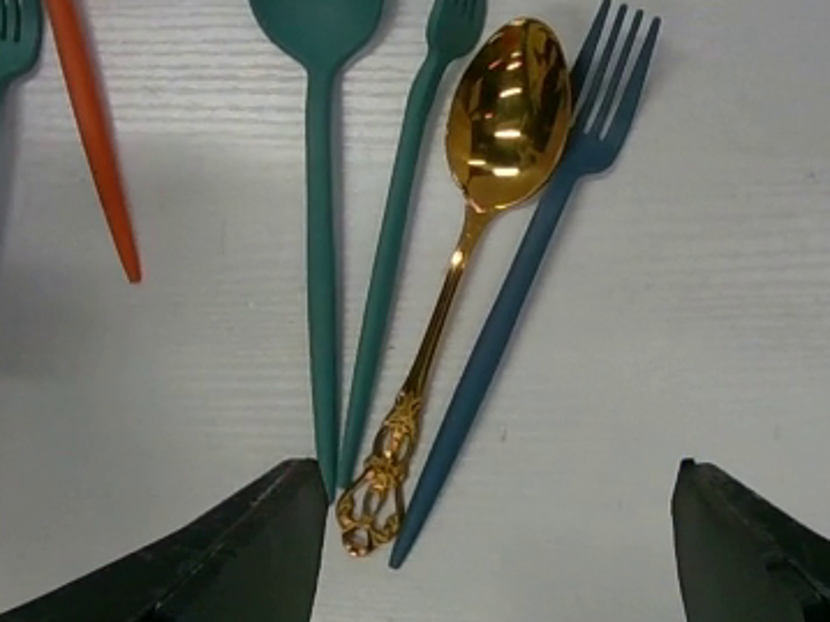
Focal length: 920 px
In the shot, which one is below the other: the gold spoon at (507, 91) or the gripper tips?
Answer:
the gripper tips
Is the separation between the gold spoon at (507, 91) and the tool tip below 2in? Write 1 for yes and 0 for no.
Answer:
0
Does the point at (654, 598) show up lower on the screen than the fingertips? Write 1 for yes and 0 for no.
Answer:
1
